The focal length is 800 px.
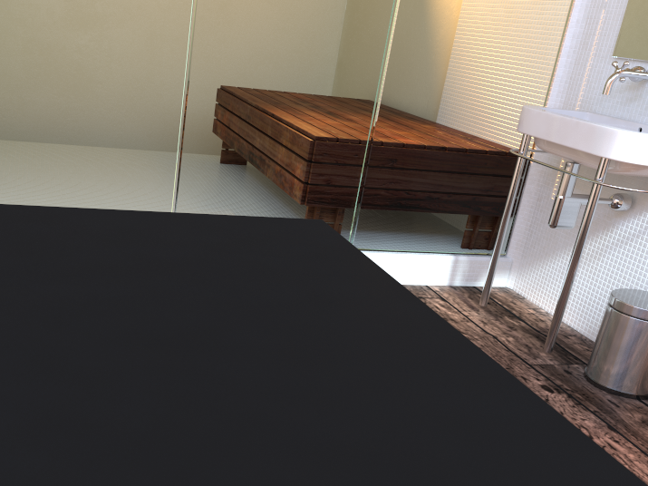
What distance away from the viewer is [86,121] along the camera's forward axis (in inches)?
103

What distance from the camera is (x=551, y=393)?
2360 millimetres

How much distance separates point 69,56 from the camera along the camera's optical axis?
2530mm

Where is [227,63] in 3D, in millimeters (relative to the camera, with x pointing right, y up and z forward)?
(-321, 599, 2699)

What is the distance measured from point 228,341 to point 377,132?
259cm

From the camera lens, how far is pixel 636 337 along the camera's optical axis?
2.35 meters

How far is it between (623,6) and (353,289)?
265 cm

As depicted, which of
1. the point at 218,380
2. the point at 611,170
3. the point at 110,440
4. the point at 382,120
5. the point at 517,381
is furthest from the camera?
the point at 382,120

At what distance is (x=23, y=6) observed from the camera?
244 centimetres

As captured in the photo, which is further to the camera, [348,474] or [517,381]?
[517,381]

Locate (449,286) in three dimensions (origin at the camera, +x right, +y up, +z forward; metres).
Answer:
(0.50, -0.17, 3.25)

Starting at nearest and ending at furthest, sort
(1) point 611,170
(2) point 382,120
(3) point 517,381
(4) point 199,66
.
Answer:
(3) point 517,381
(1) point 611,170
(4) point 199,66
(2) point 382,120

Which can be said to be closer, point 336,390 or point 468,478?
point 468,478

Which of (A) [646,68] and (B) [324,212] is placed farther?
(B) [324,212]

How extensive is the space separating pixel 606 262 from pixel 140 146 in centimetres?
163

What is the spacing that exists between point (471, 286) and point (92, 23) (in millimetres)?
1753

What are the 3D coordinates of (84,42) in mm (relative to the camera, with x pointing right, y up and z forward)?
(-755, 633, 2532)

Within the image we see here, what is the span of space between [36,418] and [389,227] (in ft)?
9.23

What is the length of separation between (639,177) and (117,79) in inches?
68.0

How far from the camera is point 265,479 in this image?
30cm

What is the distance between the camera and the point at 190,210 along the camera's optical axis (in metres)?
2.82

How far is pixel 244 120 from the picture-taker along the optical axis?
278 cm

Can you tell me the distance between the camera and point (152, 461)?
30 cm
